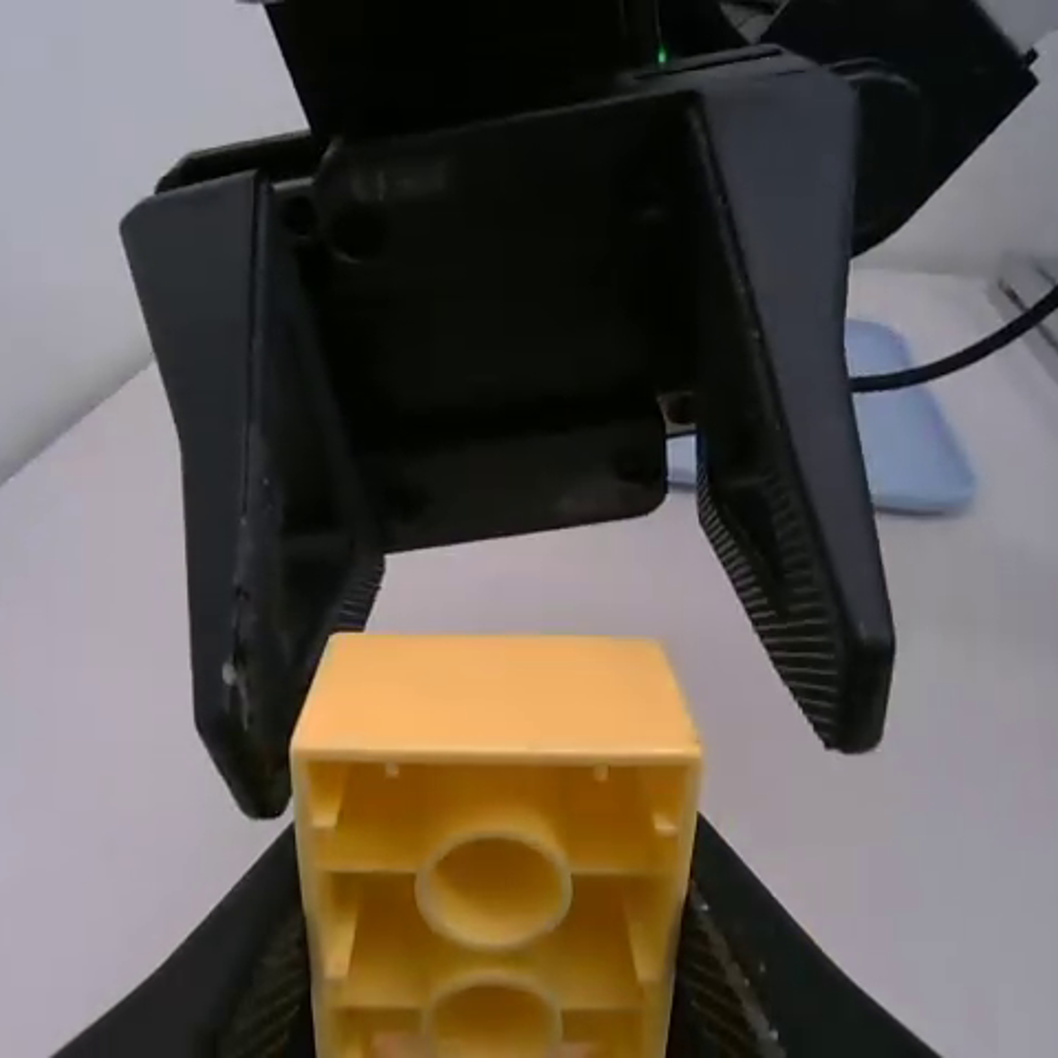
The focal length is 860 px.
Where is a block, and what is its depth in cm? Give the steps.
Pixel: (499, 763)
Opposite edges: (296, 846), (691, 846)
Size in the image = 691 - 296 = 395 px
Real size ≈ 3.2 cm
Depth = focal length * real size / size in the image = 860 * 3.2 / 395 = 7.0 cm
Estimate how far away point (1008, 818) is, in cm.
32.1
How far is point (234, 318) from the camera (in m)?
0.10
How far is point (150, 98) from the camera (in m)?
0.63
